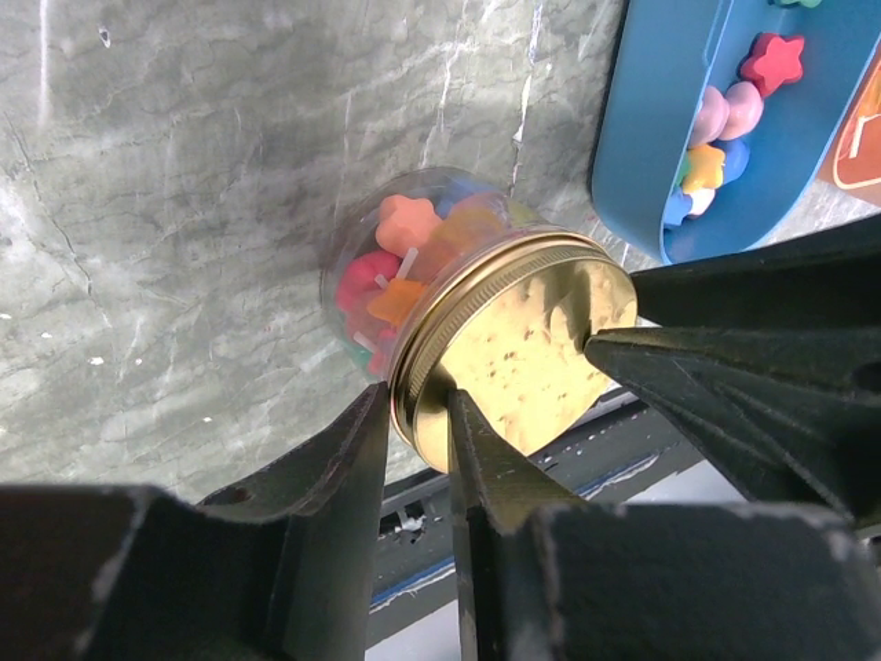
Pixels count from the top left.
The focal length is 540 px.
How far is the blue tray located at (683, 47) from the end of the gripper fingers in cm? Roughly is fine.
The straight-line distance between the gripper tips and the blue tray is 14 centimetres.

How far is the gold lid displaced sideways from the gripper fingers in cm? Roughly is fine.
Measured sideways from the fingers, the position of the gold lid is 2 centimetres right.

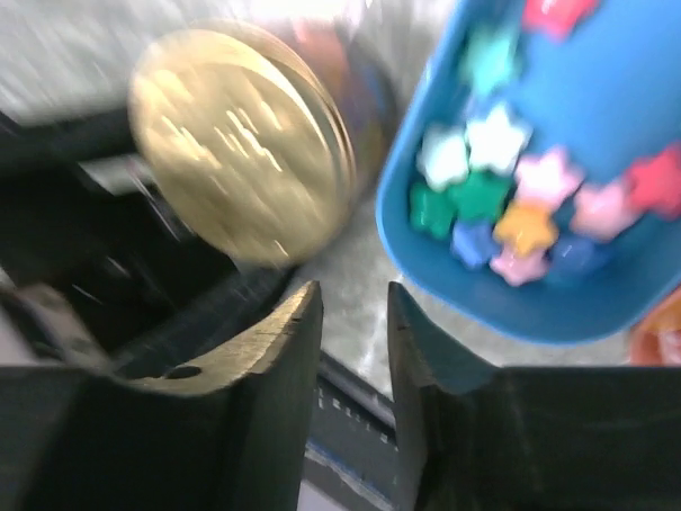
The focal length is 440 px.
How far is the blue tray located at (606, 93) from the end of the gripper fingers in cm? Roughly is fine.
The straight-line distance between the gripper tips and the blue tray is 11 centimetres.

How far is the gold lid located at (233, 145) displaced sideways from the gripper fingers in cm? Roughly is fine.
Measured sideways from the fingers, the position of the gold lid located at (233, 145) is 4 centimetres left.

